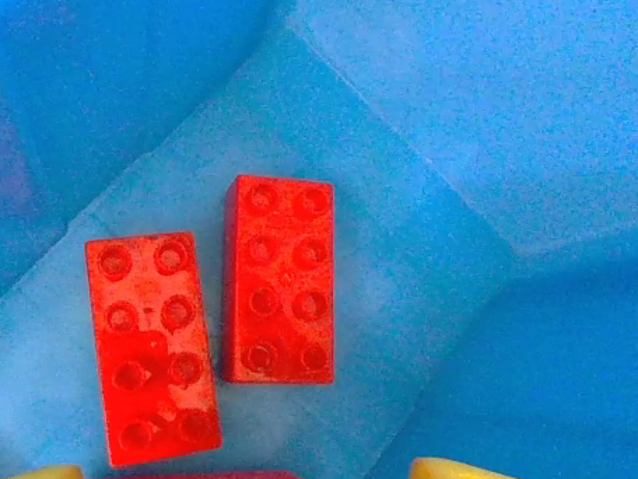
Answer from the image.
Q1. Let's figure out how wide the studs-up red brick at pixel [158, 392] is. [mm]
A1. 30 mm.

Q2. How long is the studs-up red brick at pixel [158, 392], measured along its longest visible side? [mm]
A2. 62 mm.

